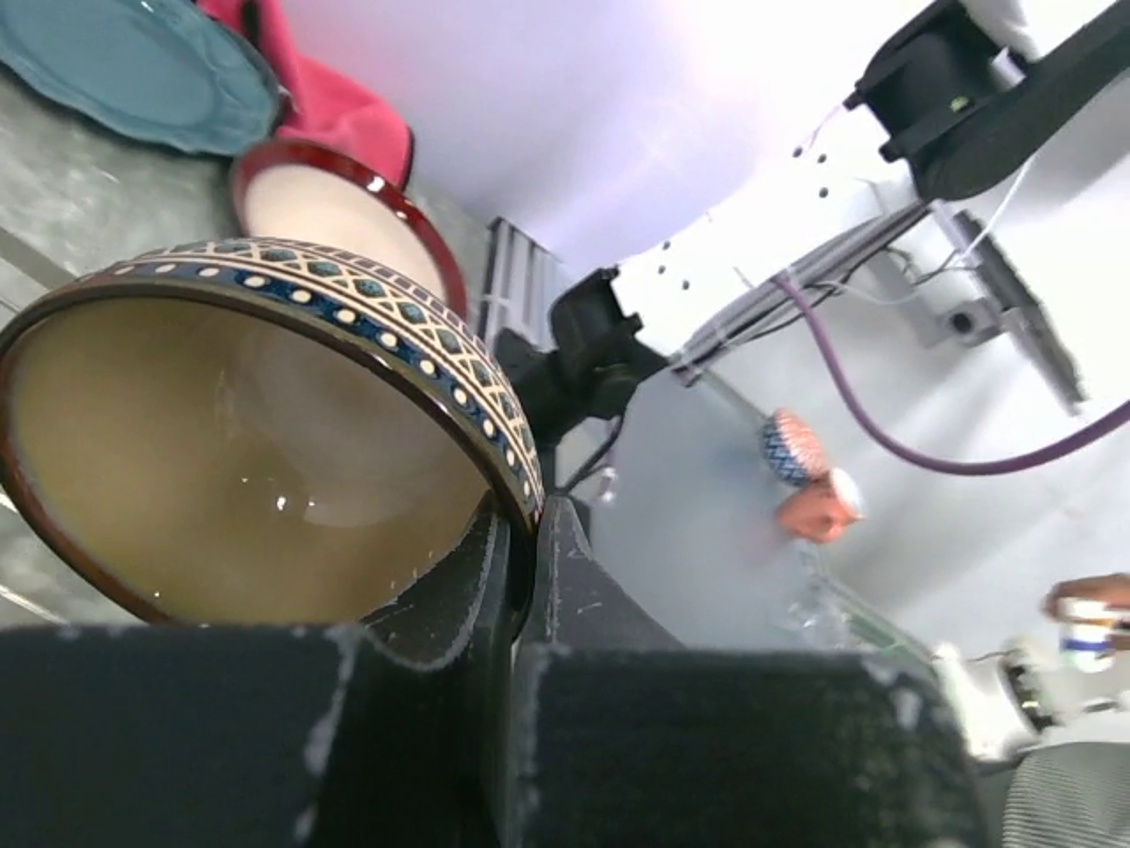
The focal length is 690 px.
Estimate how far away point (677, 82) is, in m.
0.676
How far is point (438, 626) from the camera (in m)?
0.079
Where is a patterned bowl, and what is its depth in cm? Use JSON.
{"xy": [256, 431], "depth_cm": 17.6}
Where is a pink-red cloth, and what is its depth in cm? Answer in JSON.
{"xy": [336, 113], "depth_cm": 60.0}
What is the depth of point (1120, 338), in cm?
94.2
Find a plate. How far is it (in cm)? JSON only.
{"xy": [301, 189], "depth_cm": 53.5}
